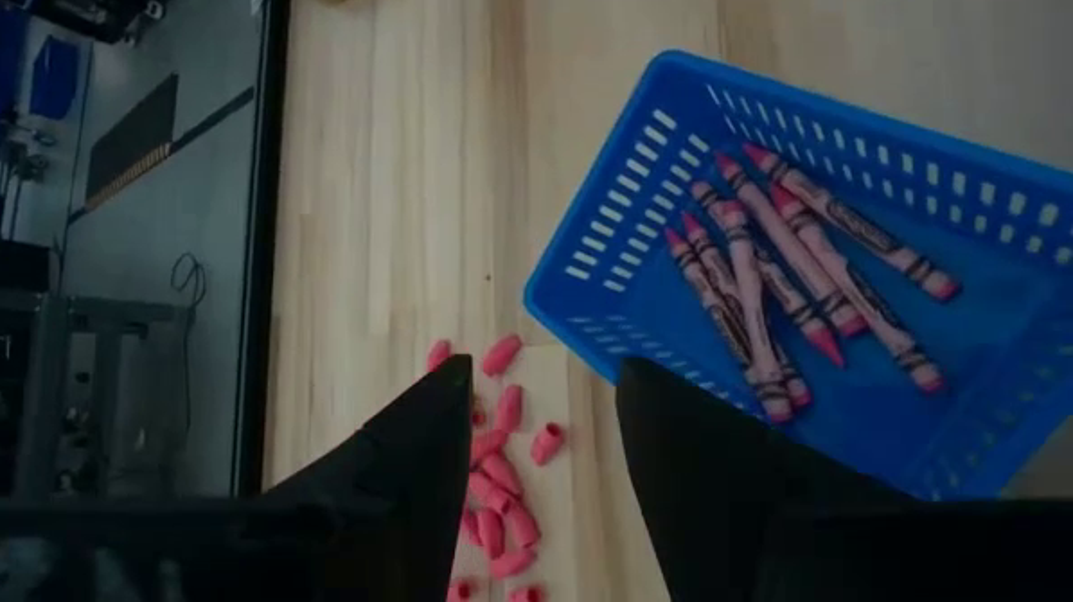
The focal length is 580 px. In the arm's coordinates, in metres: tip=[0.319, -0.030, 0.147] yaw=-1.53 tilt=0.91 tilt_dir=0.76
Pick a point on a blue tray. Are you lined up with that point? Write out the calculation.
Blue tray: at (975, 203)
Going straight down, the gripper lands at: (785, 419)
Offset right in the image ≈ 0.069 m
Offset up in the image ≈ 0.056 m
Image right, in the arm's axes = (cos(yaw), sin(yaw)) = (cos(-1.53), sin(-1.53)) = (0.041, -0.999)
Image up, in the arm's axes = (-sin(yaw), cos(yaw)) = (0.999, 0.041)
Move = offset right × image right + offset up × image up = 0.069 × (0.041, -0.999) + 0.056 × (0.999, 0.041) = (0.059, -0.067) m
Target = tip + move = (0.319, -0.030) + (0.059, -0.067) = (0.378, -0.097) m
Distance to move = √(0.059² + (-0.067)²) = 0.089 m
Lined up (within 0.02 m)? 0.089 ≥ 0.02, so no
